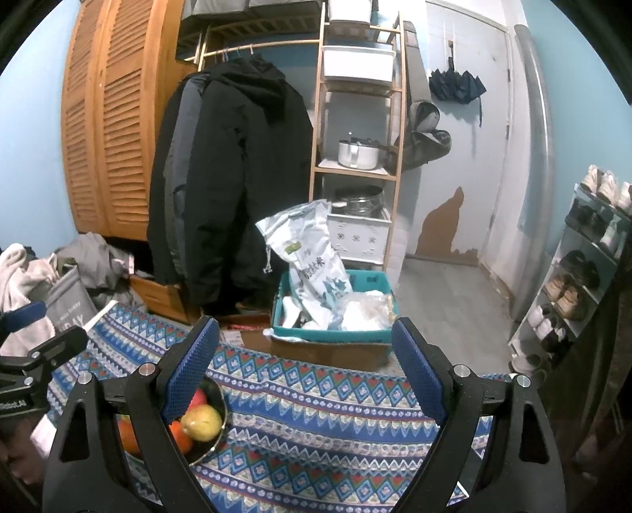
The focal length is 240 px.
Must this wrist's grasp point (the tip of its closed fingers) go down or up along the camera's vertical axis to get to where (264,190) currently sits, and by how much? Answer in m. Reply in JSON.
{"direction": "up", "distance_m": 0.221}

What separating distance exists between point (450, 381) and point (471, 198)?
5.934ft

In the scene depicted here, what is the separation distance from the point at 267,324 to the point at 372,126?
3.074 feet

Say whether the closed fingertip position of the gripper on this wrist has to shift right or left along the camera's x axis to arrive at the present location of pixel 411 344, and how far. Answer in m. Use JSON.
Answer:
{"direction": "right", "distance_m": 0.042}

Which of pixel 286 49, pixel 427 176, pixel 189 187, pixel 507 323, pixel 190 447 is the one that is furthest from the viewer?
pixel 427 176

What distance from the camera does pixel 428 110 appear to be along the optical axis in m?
0.671

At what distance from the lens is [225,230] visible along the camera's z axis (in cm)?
65.6

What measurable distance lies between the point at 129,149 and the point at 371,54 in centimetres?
87.1

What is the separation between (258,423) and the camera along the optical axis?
1.136ft

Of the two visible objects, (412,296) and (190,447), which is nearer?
(190,447)

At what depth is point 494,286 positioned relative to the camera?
4.499 ft

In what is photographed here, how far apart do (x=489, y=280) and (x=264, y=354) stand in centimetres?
172.4

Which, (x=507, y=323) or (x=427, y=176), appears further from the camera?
(x=427, y=176)

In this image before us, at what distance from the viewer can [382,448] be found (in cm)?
32.3

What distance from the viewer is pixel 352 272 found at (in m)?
0.826

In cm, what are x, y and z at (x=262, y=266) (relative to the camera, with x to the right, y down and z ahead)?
(-13.1, 3.4, 73.4)

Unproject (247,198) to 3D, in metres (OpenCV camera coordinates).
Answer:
(-0.162, -0.160, 0.661)

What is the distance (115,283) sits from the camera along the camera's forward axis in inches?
31.93

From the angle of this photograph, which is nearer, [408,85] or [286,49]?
[408,85]

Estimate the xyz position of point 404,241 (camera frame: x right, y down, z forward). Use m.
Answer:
(0.501, -0.069, 1.162)

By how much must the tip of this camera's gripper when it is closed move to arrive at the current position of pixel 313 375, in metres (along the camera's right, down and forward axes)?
(0.014, 0.207, 0.321)

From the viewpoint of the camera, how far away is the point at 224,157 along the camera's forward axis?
23.37 inches

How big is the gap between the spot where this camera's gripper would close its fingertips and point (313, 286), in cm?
52.7

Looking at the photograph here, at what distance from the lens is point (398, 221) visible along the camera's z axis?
1.119 meters

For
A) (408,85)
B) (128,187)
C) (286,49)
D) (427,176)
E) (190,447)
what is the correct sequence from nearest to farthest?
(190,447) → (408,85) → (128,187) → (286,49) → (427,176)

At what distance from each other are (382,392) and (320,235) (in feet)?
1.532

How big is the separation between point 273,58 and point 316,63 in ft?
0.673
